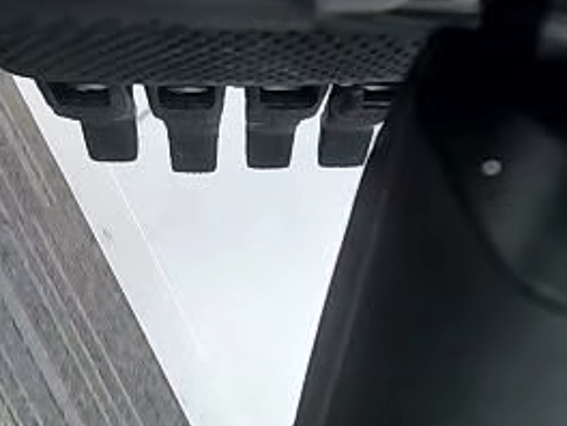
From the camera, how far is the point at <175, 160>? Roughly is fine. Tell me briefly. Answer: Its depth is about 137 mm.
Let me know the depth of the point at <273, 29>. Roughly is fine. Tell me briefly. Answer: Its depth is about 63 mm.
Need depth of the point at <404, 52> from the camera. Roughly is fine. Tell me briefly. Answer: It's 72 mm away.
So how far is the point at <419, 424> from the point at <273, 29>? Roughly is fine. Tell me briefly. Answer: They're about 39 mm apart.
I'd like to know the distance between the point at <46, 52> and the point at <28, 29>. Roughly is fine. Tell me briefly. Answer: The distance is about 10 mm.
